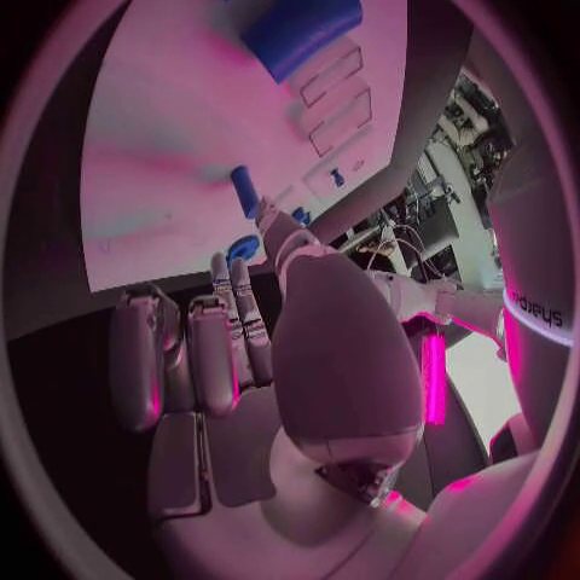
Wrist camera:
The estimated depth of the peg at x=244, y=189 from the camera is 122 millimeters.
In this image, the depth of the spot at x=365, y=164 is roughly 235 millimeters.
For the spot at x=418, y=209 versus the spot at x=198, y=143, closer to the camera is the spot at x=198, y=143.
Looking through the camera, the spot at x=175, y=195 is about 119 millimeters away.
